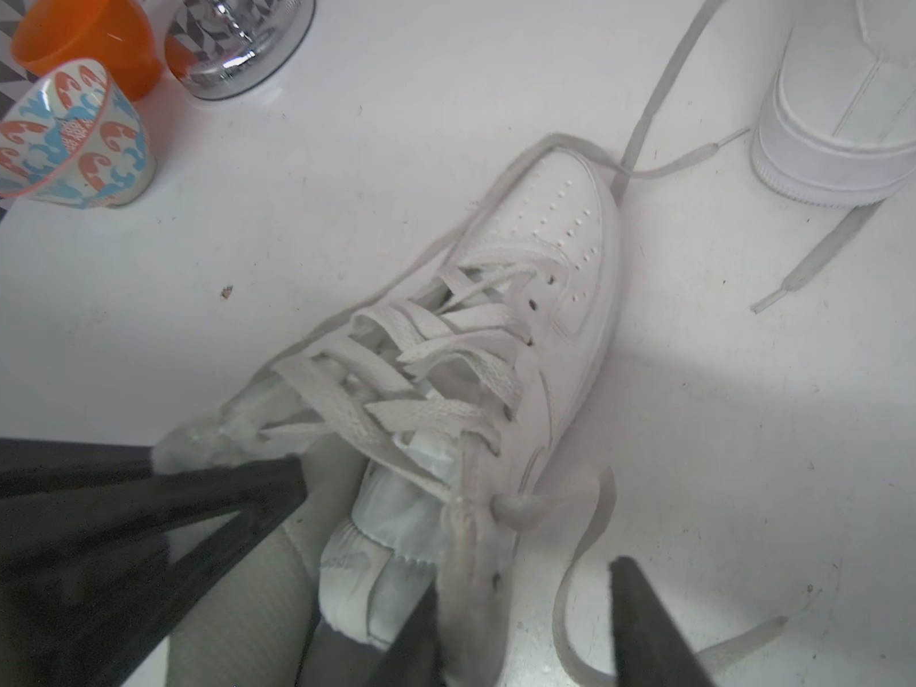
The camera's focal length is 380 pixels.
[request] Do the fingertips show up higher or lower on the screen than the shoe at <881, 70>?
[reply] lower
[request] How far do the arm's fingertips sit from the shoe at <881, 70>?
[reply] 7.7 in
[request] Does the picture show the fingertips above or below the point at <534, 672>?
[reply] above
